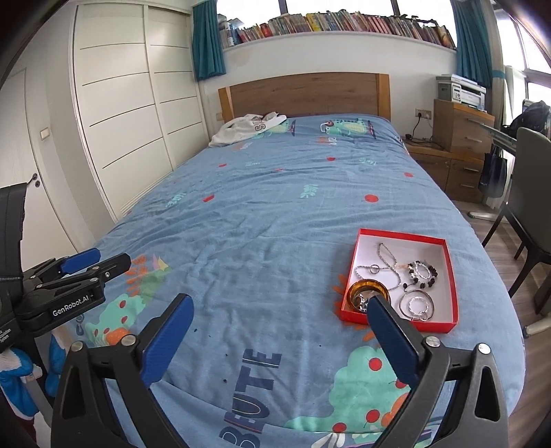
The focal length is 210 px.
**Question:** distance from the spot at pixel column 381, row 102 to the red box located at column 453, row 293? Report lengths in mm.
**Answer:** 1752

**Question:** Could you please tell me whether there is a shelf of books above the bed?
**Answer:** Yes, there is.

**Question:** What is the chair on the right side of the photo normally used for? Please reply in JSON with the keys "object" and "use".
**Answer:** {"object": "chair", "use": "sitting on"}

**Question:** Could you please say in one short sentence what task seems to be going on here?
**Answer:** A robot seems to be handling or sorting jewellery in a red tray on a bed.

